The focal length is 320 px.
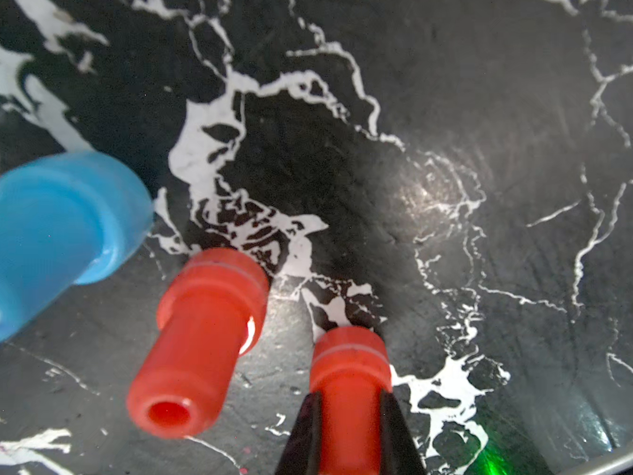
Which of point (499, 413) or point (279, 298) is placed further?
point (499, 413)

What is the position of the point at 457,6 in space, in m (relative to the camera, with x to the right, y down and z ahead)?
(0.031, -0.047, 0.064)

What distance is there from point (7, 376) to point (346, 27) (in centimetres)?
14.3

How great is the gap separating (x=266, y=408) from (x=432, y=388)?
0.063 m

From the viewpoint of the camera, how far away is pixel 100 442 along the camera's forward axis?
132 mm

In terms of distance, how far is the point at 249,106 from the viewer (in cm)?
7.5

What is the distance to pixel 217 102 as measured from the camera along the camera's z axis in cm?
7.5

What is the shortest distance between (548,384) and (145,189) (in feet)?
0.507

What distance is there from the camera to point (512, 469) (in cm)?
14.5

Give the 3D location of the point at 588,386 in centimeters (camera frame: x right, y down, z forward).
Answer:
(11.3, 5.8, 11.8)

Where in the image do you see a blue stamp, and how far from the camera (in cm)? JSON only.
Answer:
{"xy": [30, 245], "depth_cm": 5.9}

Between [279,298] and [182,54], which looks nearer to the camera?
[182,54]

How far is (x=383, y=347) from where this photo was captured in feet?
0.326

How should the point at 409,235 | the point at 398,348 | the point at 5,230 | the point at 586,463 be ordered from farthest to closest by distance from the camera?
the point at 586,463 → the point at 398,348 → the point at 409,235 → the point at 5,230

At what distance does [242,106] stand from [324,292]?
0.176 feet

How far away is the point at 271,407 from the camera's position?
0.404ft

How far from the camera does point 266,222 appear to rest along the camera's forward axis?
88 millimetres

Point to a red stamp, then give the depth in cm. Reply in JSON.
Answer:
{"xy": [350, 367], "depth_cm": 9.0}

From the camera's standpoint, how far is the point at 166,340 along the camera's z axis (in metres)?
0.070
